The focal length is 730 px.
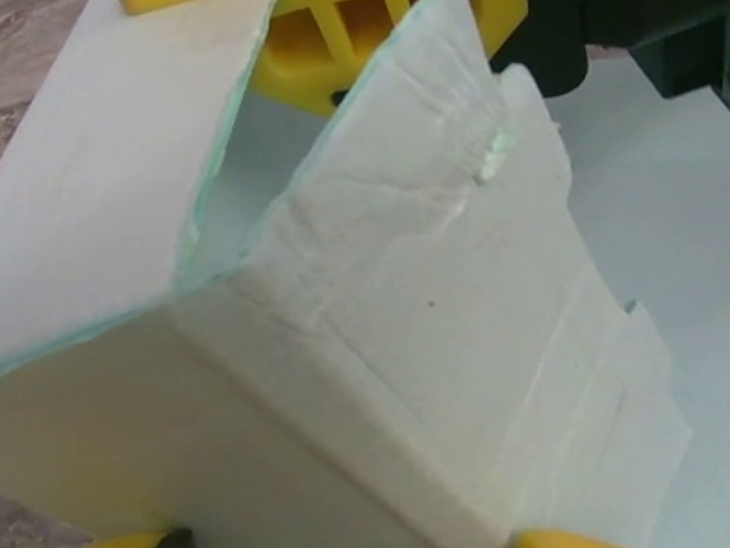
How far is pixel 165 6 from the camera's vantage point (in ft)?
0.354

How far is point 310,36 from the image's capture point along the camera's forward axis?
0.113 metres

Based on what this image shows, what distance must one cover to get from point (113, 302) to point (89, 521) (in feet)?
0.128

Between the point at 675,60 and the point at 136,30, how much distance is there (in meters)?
0.089

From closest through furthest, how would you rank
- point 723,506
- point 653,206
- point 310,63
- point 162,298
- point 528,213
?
1. point 162,298
2. point 528,213
3. point 310,63
4. point 723,506
5. point 653,206

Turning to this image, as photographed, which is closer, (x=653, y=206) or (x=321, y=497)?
(x=321, y=497)

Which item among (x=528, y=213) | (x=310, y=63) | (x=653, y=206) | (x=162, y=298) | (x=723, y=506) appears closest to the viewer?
(x=162, y=298)

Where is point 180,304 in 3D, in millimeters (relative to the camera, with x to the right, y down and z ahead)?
(-15, 3, 60)

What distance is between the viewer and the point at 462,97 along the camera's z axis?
0.268 feet

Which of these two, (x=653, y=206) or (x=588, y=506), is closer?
(x=588, y=506)

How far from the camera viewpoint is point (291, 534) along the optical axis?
0.088 m

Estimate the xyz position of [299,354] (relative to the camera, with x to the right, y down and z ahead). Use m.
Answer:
(-0.006, 0.007, 0.066)

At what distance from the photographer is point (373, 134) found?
0.234 ft

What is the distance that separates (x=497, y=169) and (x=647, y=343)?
0.047 meters

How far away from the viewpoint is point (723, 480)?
0.514 ft

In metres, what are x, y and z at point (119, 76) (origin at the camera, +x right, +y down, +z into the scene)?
(-0.033, -0.027, 0.097)

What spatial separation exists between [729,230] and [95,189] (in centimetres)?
19.0

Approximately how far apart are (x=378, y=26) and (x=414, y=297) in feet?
0.168

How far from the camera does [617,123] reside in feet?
0.831

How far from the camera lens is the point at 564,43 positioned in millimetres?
102

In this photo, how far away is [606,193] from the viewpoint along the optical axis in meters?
0.227

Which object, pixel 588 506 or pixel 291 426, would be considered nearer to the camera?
pixel 291 426
